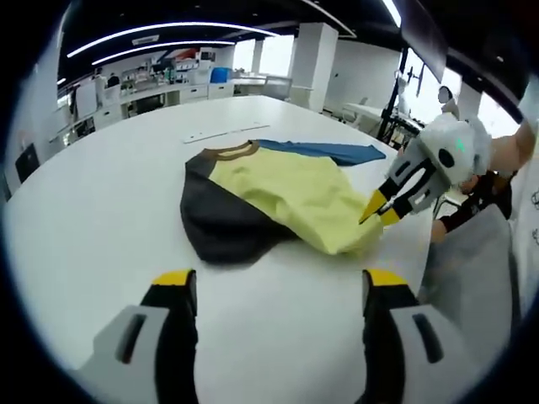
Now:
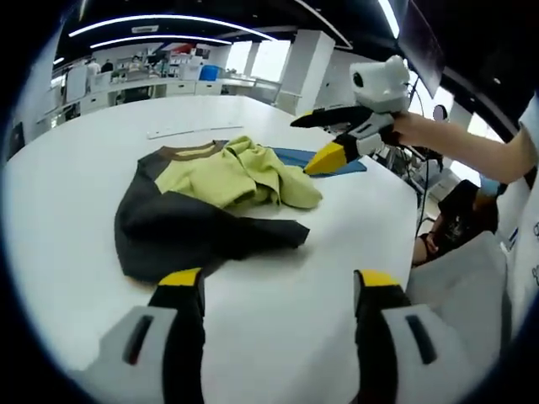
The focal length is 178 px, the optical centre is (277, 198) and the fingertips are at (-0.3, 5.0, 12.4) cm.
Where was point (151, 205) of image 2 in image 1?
[211, 200]
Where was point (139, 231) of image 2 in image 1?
[207, 222]
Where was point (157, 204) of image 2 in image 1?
[217, 198]
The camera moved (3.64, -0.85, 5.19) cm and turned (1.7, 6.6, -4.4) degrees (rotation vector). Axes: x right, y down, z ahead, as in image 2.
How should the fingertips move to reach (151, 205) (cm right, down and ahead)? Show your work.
Match in image 1: (211, 200)
Lens distortion: too large to triangulate
Depth by eye ≈ 16.1 cm
Right of the camera ≈ -14.0 cm
Down from the camera ≈ 0.8 cm
From the fingertips = (right, down, depth) - fingertips = (-14.0, 0.8, 16.1) - (-0.3, 5.0, 12.4) = (-13.7, -4.2, 3.7) cm
Would closing now pinch that exact spot? no
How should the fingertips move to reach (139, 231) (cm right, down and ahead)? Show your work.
Match in image 1: (207, 222)
Lens distortion: too large to triangulate
Depth by eye ≈ 14.5 cm
Right of the camera ≈ -14.7 cm
Down from the camera ≈ 3.6 cm
From the fingertips = (right, down, depth) - fingertips = (-14.7, 3.6, 14.5) - (-0.3, 5.0, 12.4) = (-14.4, -1.4, 2.1) cm
Would closing now pinch that exact spot? no
